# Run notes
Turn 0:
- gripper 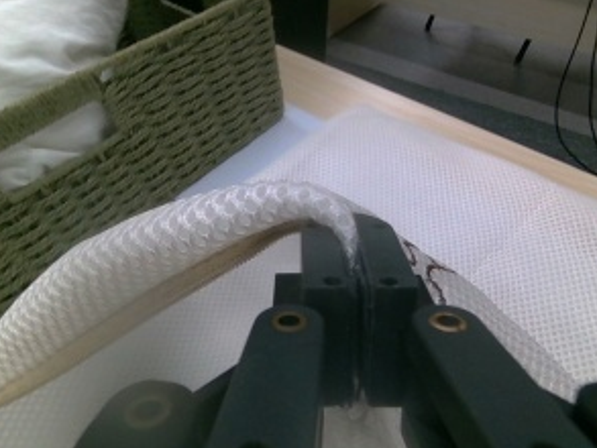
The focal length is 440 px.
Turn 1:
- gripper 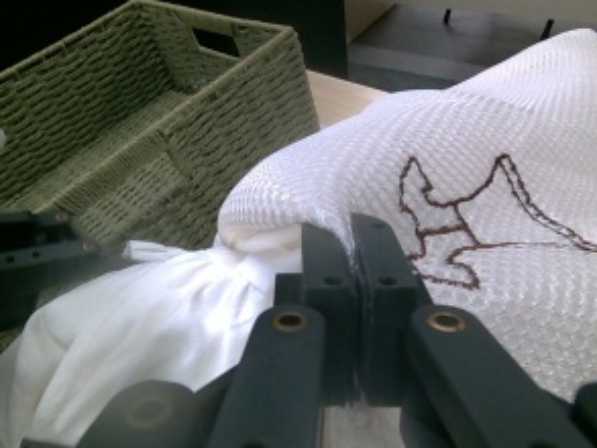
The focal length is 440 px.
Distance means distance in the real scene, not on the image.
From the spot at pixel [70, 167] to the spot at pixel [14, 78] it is 106 millimeters.
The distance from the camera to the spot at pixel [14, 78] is 449 millimeters.
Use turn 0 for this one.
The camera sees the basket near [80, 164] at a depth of 290 millimeters.
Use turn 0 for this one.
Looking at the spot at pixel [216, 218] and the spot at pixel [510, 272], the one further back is the spot at pixel [510, 272].
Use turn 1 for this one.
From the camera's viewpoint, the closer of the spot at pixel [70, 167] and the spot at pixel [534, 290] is the spot at pixel [534, 290].
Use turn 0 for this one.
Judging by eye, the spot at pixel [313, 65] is 506 millimeters from the camera.
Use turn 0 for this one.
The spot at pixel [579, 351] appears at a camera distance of 238 millimeters.
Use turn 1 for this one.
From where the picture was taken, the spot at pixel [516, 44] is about 1655 millimeters away.
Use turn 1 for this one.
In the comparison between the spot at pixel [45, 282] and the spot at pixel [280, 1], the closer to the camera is the spot at pixel [45, 282].
